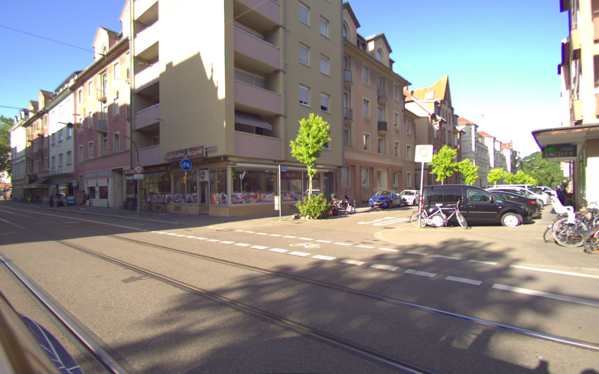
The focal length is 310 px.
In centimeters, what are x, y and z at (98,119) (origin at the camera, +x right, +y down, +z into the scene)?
(-1985, -654, 3153)

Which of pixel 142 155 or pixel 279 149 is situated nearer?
pixel 279 149

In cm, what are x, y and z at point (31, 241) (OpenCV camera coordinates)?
(-840, 172, 992)

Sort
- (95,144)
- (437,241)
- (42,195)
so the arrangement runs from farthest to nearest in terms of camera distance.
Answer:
(42,195)
(95,144)
(437,241)

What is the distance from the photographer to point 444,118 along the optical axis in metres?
49.5

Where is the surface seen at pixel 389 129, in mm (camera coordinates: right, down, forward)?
(10179, -5945, 33536)

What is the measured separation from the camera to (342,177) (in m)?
26.7

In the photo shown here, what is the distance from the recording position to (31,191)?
2154 inches

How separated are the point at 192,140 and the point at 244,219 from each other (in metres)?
5.78

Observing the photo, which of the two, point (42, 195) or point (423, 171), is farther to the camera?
point (42, 195)

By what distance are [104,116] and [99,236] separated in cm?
2540

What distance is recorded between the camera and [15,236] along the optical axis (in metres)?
11.3

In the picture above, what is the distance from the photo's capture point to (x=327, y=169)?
80.0ft

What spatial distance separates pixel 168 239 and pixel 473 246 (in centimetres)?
894

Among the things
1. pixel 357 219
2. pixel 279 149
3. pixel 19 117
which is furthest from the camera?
pixel 19 117

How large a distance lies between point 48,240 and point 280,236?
748 centimetres

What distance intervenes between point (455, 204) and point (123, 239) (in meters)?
11.9

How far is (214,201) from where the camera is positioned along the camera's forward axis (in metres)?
18.2

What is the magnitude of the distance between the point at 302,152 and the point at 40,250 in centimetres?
1199

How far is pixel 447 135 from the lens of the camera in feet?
167

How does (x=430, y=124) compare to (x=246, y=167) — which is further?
(x=430, y=124)

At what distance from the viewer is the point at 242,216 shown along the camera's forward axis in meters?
17.9

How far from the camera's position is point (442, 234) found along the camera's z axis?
10.4 meters
